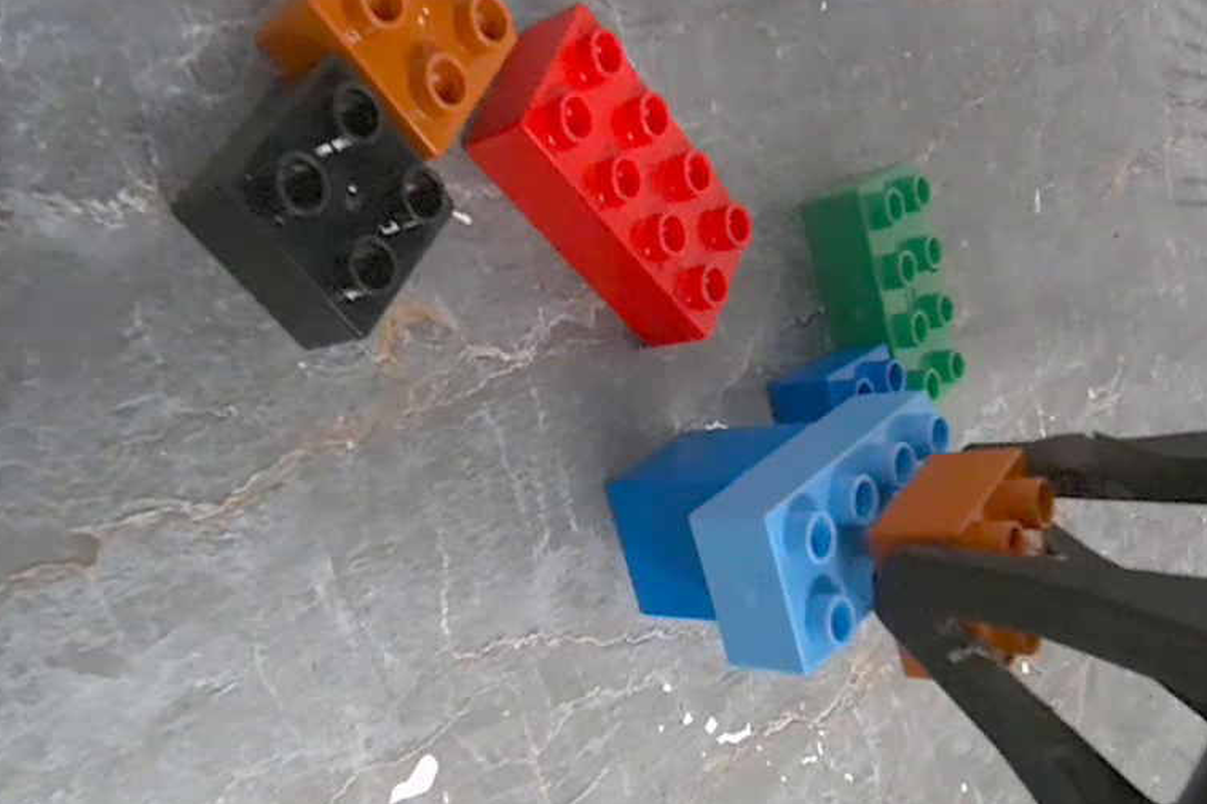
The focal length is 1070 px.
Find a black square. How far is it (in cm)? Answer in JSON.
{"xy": [313, 203], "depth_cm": 16.8}
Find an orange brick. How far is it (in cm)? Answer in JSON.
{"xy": [397, 3], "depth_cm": 17.9}
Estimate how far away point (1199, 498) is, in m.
0.196
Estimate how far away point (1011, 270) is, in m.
0.391
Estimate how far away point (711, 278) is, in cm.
23.9
